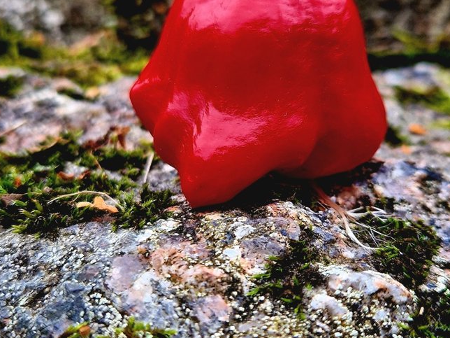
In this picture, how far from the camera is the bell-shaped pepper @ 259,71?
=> 17.6 cm.
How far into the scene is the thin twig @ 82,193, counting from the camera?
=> 18.8 cm.
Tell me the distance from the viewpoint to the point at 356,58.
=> 18.4 cm.
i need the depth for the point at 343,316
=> 16.3 cm.
